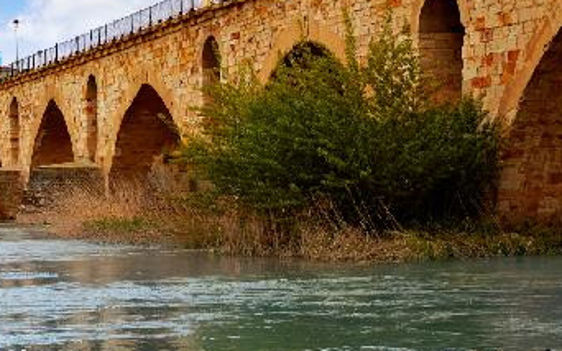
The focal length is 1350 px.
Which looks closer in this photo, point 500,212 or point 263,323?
point 263,323

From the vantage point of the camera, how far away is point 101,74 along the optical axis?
128ft

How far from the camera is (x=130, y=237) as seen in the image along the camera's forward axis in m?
26.0

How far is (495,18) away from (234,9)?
9813 millimetres

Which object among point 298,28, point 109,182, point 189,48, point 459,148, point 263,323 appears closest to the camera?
point 263,323

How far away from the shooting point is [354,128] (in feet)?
66.7

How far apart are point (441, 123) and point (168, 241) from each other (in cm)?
614

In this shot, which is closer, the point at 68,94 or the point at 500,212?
the point at 500,212

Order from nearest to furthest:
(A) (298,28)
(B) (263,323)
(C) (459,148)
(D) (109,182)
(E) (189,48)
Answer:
1. (B) (263,323)
2. (C) (459,148)
3. (A) (298,28)
4. (E) (189,48)
5. (D) (109,182)

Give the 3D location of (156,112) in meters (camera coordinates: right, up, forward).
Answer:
(-3.41, 1.74, 36.90)

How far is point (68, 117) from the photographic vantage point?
42.2 metres

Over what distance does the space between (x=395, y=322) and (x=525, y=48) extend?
32.1 feet

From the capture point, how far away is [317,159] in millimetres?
20355

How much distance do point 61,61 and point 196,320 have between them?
3142cm

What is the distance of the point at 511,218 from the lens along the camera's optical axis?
21.5 meters

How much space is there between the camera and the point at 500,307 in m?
13.1

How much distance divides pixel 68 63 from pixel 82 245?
58.2 feet

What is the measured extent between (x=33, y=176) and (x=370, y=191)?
19.8m

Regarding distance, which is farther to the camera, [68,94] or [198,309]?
[68,94]

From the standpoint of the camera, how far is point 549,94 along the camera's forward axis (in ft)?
69.3

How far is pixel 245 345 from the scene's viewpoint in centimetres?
1042

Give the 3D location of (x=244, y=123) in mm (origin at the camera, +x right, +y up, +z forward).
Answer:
(-580, 812, 21171)

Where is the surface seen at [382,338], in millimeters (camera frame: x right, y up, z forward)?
(784, -1281, 10762)
